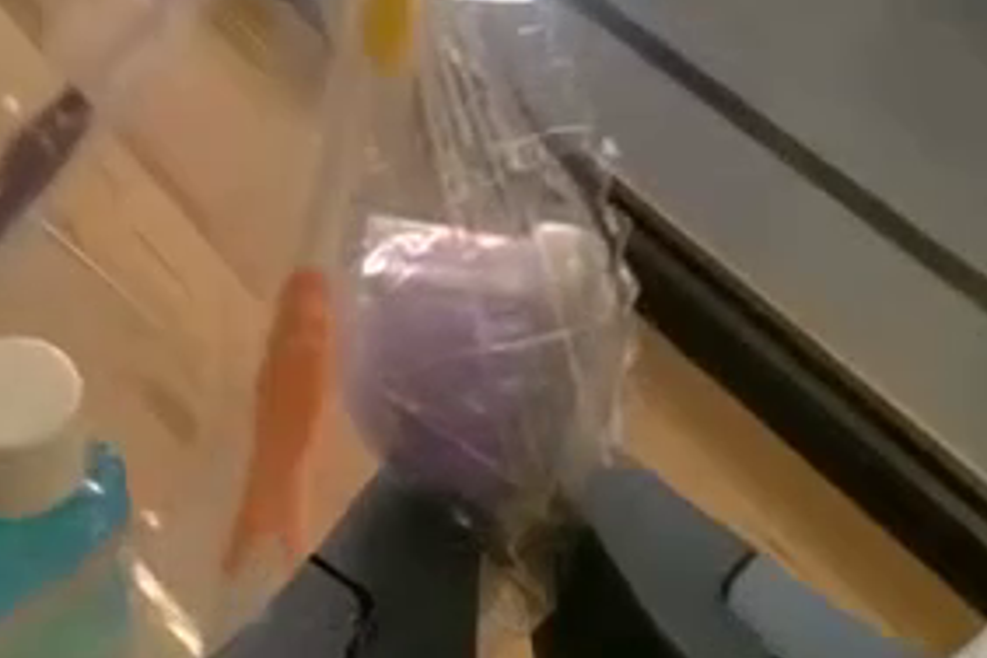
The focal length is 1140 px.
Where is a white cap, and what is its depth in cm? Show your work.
Position in the image: (8, 393)
Endpoints: (7, 337), (16, 515)
Span in the image = sqrt((16 - 7)^2 + (515 - 337)^2) = 178 px
Real span: about 2.8 cm
Distance = focal length * real span / span in the image = 1140 * 2.8 / 178 = 17.9 cm
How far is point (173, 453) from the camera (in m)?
0.29
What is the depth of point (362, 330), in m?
0.09
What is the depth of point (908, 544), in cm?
30.8
